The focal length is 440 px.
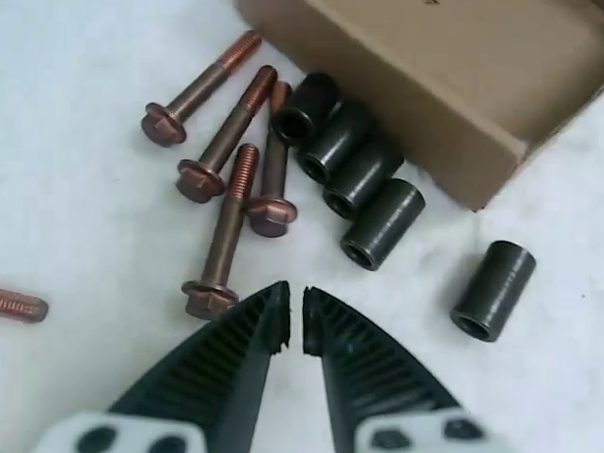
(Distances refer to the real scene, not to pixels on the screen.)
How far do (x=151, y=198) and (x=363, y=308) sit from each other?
0.326 feet

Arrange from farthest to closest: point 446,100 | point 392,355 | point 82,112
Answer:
point 82,112 → point 446,100 → point 392,355

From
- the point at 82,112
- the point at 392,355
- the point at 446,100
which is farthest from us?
the point at 82,112

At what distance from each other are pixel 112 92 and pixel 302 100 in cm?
9.1

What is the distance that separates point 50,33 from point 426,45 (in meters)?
0.18

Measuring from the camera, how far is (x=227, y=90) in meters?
0.21

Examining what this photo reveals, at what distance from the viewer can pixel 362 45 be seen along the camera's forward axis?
16.4 cm

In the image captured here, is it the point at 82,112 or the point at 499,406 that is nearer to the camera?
the point at 499,406

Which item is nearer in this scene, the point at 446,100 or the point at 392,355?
the point at 392,355

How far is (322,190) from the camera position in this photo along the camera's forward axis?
187 millimetres

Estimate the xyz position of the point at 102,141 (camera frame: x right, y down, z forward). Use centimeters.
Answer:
(-8.7, -3.8, 19.8)

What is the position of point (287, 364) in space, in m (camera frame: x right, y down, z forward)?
(-0.005, 0.049, 0.159)

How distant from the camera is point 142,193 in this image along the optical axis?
0.19 meters

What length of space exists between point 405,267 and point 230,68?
0.401ft

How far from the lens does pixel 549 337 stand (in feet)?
0.52

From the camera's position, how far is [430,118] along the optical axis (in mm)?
160

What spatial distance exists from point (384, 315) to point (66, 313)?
11.9 centimetres

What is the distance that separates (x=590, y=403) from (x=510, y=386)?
0.03 meters

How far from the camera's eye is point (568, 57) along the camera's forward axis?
209mm

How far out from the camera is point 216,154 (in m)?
0.19

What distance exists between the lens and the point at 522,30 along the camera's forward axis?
21.5 centimetres

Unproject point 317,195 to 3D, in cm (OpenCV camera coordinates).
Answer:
(0.6, -1.3, 18.6)

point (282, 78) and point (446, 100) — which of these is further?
point (282, 78)
